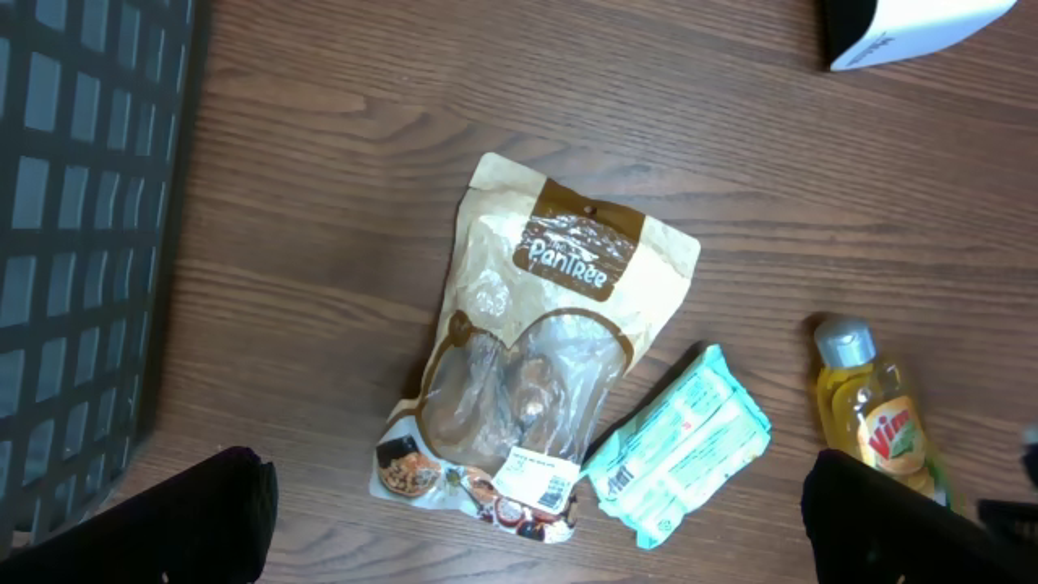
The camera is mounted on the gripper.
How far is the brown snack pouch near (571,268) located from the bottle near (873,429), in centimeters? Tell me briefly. Estimated: 22.1 cm.
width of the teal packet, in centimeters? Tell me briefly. Roughly 7.6 cm.
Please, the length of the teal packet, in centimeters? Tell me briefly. 12.0 cm end to end.
